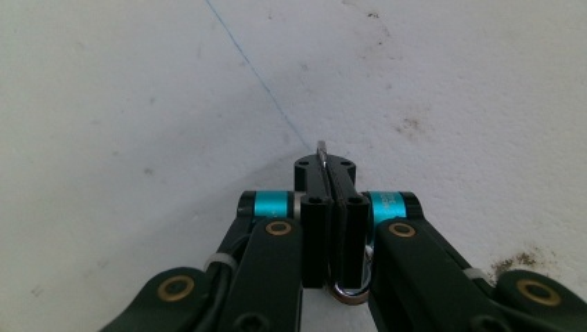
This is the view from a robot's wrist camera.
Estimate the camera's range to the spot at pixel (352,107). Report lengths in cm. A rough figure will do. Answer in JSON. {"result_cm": 13}
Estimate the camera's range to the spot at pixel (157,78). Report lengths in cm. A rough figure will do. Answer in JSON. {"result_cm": 13}
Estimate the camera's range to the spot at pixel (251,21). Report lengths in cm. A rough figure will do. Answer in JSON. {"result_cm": 13}
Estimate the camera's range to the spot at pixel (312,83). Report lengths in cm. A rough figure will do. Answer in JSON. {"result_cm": 13}
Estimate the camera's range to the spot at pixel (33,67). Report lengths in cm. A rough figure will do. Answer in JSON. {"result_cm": 13}
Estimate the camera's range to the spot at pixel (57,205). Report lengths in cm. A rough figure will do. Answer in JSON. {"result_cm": 12}
